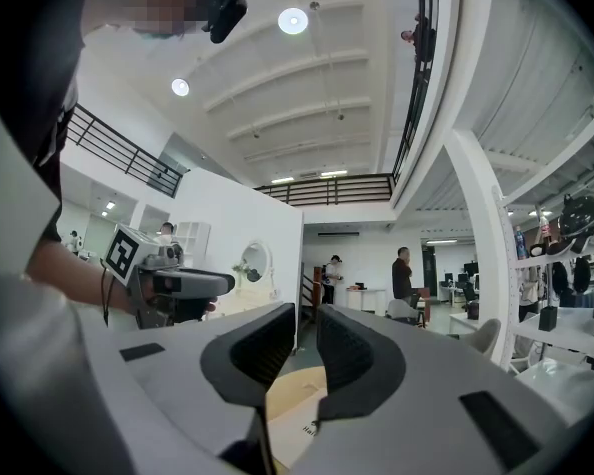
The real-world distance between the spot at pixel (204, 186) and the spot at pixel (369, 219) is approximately 3.98 meters.
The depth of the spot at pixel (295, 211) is 2.26 meters.
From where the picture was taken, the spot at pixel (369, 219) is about 3.23 meters away.
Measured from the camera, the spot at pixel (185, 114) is 3.54 meters away.
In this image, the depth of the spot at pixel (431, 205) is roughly 2.60 meters.
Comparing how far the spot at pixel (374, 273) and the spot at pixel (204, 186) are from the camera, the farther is the spot at pixel (374, 273).
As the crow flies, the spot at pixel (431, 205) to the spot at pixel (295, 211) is 3.02 meters.
